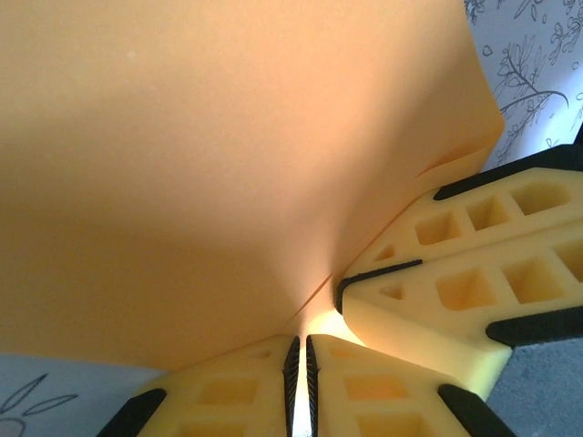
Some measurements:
Please compare point (99, 74) and point (312, 119) and say which is nearer to the camera. -> point (99, 74)
Point (426, 373) — depth? -> 6.7 centimetres
How far from the camera would you say point (185, 253) is? -> 6.1 centimetres
What distance separates point (554, 419) from the camera? -> 7.3 centimetres
From this vantage point, how far off is point (322, 138)? -> 7.0 centimetres
At what distance from the camera does point (316, 286) appear? -> 9.0 centimetres
